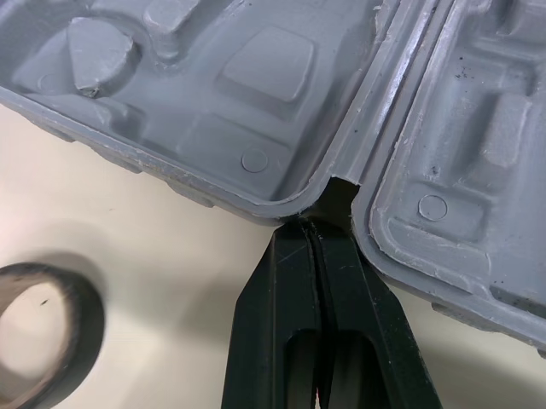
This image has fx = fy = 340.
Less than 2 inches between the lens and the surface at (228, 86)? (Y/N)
N
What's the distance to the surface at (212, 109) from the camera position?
about 4.3 inches
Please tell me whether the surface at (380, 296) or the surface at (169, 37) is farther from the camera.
the surface at (169, 37)
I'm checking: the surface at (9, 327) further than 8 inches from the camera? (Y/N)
N
